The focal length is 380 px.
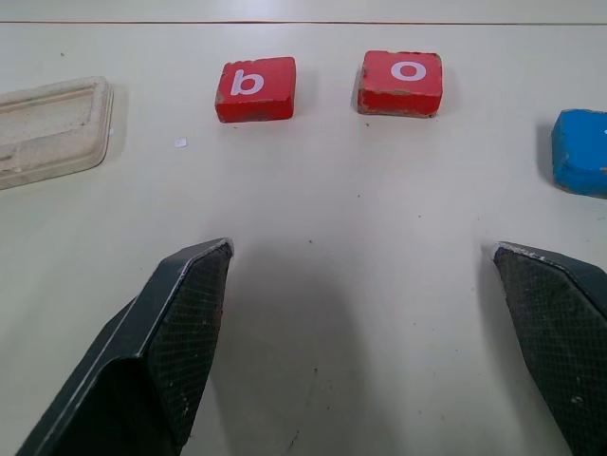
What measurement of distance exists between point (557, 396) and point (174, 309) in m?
0.074

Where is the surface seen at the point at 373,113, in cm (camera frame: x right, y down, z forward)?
(2.7, -4.1, 13.6)

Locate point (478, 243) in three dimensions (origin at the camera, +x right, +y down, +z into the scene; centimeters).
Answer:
(5.2, 0.5, 10.8)

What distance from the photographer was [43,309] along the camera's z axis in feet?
0.355

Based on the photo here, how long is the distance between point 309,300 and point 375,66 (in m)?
0.088

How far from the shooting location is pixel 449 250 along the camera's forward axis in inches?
4.24

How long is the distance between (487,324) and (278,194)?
0.071m

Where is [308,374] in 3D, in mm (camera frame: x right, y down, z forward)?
(3, 36, 92)

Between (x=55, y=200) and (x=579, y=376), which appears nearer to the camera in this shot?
(x=579, y=376)

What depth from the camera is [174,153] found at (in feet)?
0.450

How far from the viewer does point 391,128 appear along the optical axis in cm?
13.3

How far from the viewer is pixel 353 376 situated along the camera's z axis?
92 millimetres

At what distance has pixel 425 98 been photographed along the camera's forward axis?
0.414 feet

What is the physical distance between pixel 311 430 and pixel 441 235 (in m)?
0.064

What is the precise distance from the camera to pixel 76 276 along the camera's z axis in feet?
0.372

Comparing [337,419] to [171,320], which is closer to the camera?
[171,320]

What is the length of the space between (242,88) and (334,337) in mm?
93

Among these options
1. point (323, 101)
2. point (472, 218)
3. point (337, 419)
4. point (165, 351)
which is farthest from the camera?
point (323, 101)

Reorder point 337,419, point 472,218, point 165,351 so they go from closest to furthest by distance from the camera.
point 165,351 < point 337,419 < point 472,218

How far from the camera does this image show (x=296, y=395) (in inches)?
3.54

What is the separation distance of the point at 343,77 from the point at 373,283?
0.088m

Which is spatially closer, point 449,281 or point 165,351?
point 165,351

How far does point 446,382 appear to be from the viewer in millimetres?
90
